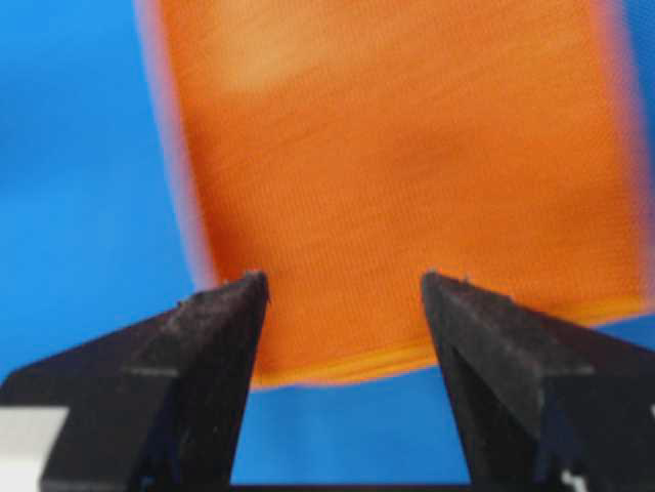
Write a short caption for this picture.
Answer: Orange cloth on a blue surface
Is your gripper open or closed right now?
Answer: Open
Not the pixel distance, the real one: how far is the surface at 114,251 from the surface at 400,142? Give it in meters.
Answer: About 0.115 metres
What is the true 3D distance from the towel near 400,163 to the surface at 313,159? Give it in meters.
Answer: About 0.030 metres
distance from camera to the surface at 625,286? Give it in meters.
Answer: About 0.203 metres
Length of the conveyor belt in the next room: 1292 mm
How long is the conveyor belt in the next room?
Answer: 1292 mm
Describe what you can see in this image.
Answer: A blurry orange piece of what looks like cloth lies on a blue surface, with two dark gripper fingers reaching in from the bottom corners.
